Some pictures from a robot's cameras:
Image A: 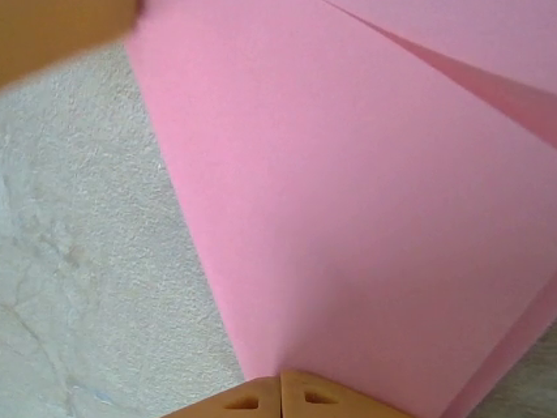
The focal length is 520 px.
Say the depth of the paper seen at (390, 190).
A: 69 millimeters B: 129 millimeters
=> A
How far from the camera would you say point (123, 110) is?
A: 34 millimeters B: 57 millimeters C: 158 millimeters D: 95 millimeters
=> D
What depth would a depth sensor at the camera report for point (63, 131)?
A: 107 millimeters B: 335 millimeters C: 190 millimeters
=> A
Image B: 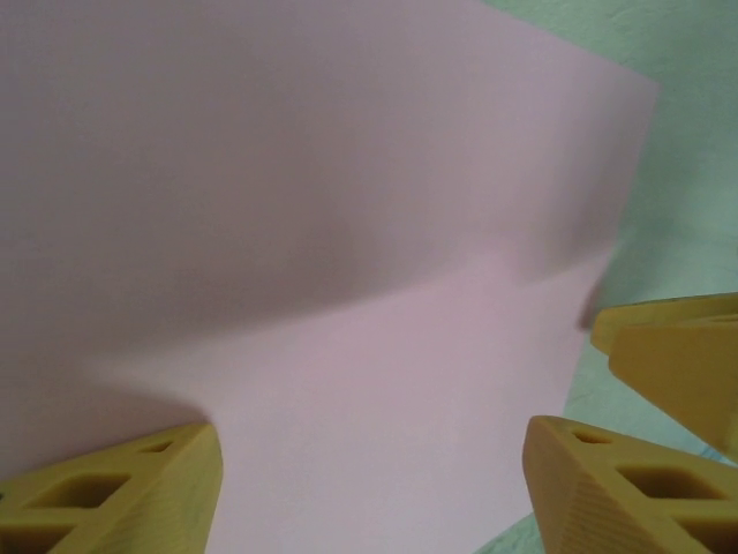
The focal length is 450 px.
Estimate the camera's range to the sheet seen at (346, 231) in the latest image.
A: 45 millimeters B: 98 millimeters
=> B
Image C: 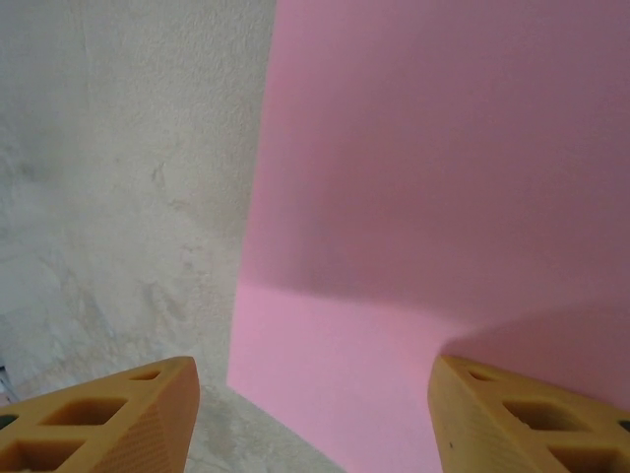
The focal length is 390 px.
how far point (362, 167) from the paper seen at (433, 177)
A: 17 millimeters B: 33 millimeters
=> A
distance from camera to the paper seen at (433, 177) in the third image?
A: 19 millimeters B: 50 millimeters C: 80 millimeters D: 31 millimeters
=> C
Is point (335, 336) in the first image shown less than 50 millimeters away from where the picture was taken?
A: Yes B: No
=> B
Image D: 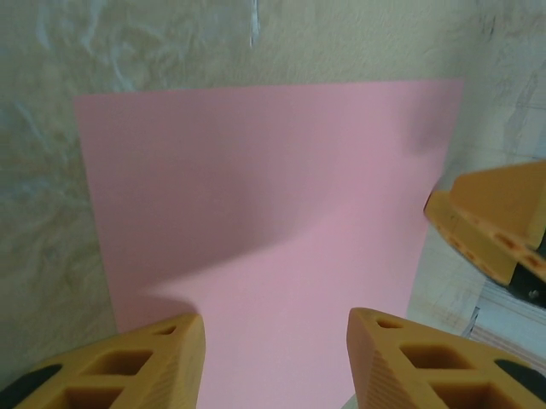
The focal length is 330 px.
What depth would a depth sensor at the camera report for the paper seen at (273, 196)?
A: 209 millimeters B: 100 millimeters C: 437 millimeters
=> B
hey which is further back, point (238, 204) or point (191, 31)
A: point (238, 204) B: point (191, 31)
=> A
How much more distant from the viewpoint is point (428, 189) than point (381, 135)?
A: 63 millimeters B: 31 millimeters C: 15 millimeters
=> A
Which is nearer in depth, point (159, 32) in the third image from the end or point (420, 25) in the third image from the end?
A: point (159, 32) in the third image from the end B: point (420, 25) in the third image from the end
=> A
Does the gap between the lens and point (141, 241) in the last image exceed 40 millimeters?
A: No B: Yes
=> B
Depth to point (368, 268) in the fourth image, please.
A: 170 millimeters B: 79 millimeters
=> A
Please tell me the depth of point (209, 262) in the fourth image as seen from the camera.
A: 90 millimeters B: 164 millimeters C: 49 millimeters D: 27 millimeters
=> A
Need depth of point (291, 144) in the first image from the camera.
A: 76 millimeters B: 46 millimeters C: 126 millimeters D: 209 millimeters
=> A
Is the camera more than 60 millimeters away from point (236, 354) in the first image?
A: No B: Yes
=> B
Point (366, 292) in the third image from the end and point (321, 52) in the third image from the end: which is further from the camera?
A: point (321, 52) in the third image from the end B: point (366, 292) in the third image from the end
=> B
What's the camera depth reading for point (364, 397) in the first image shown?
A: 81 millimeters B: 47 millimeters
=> A
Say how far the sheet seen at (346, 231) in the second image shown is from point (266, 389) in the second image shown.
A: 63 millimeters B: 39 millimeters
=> B
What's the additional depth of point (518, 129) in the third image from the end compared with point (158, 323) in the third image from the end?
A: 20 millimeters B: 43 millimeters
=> B
